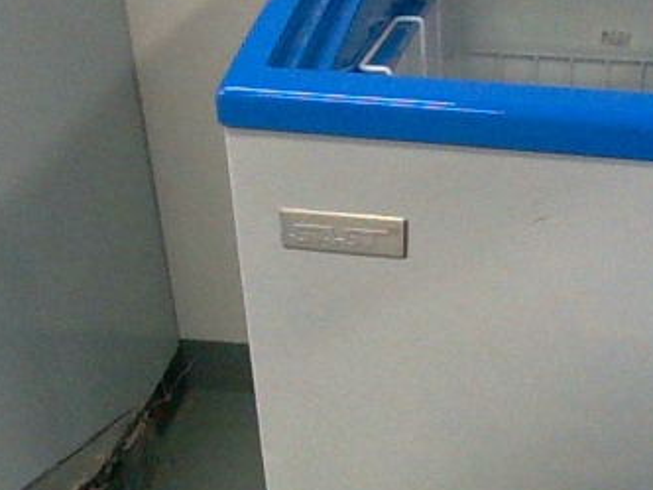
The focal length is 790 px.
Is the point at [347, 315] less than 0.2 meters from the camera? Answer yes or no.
No.
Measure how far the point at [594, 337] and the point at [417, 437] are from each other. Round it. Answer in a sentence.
My estimate is 0.13 meters.
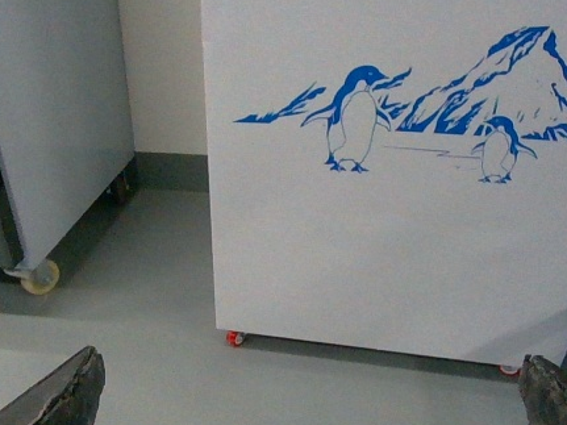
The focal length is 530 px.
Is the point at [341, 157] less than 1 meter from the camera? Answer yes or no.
Yes.
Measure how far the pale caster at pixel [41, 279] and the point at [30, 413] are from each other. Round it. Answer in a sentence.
My estimate is 0.95 meters.
